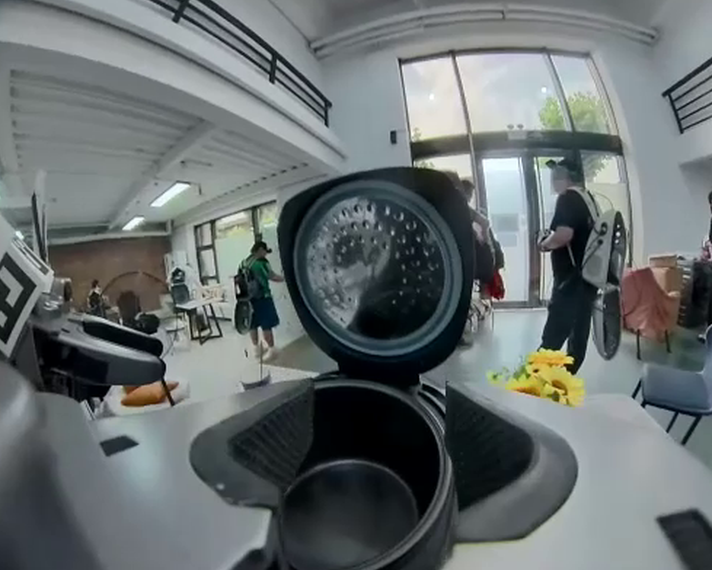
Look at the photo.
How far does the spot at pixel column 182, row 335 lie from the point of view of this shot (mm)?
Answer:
Around 3797 mm.
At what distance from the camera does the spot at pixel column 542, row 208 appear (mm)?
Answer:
Around 2478 mm.
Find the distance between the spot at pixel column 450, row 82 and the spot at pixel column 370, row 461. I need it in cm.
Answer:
Around 440.7 cm.
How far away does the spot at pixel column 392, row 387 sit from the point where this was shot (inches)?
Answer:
Around 10.8 in.
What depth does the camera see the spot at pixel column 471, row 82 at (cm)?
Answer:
Around 240.2 cm.
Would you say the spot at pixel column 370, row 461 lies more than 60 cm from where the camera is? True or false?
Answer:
False.
